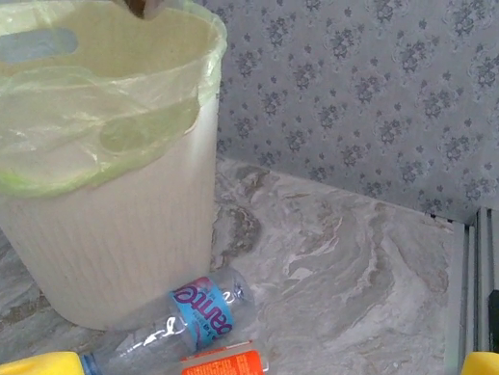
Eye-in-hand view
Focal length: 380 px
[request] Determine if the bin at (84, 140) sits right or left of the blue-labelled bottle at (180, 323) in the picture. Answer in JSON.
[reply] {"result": "left"}
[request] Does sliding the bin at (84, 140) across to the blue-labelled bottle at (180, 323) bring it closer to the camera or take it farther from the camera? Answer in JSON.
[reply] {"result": "farther"}
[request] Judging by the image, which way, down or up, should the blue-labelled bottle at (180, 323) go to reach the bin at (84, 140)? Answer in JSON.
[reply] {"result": "up"}
